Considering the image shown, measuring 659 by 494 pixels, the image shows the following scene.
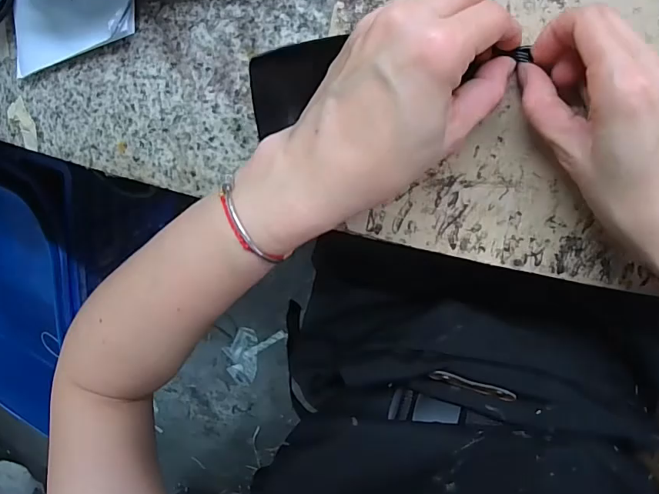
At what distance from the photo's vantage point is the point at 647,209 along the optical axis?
0.550 ft

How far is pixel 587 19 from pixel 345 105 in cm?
11.1

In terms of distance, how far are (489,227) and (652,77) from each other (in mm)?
122

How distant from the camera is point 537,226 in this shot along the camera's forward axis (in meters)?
0.24

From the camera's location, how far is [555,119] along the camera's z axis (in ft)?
0.63

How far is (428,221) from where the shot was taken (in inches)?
10.07

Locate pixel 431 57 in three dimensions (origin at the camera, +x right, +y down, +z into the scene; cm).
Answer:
(3.5, -6.8, 15.8)

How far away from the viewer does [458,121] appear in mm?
195

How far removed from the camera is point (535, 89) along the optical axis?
197 mm

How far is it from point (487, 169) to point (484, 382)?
13.9 centimetres

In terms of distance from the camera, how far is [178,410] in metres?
1.32

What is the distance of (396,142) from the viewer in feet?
0.58

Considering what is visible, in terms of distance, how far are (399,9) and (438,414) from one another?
0.25m

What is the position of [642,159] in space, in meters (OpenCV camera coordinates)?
(0.125, -0.033, 0.158)

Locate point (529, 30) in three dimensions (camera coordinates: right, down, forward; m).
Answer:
(0.100, -0.110, 0.208)

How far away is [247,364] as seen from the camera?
1199 mm
